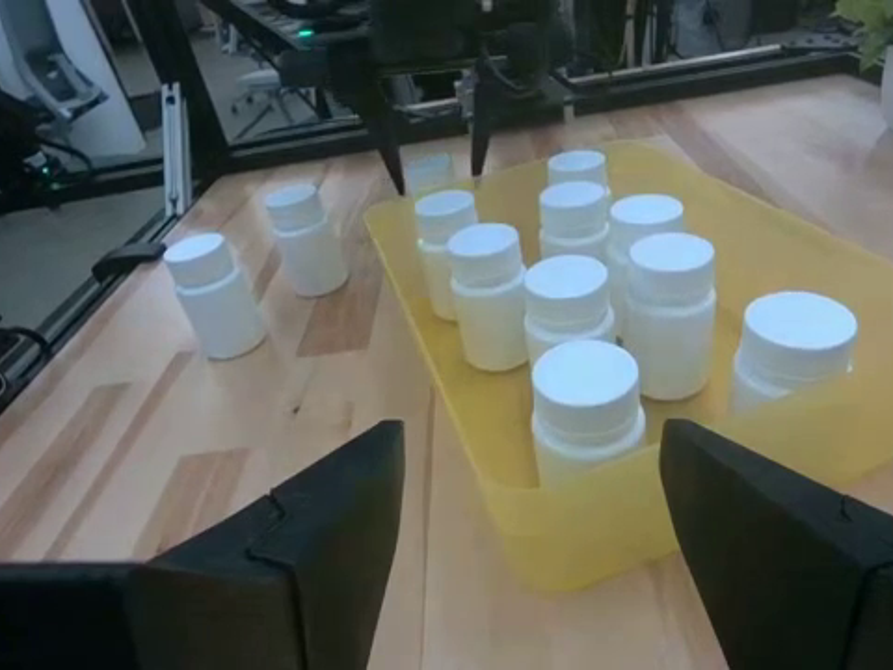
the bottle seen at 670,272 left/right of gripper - Right.
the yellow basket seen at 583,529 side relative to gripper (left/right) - Right.
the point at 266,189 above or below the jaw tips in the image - Above.
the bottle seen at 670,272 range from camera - 24.9 cm.
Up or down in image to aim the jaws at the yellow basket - Down.
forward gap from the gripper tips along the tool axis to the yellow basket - 6.4 cm.
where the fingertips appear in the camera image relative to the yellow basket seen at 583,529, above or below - Above.
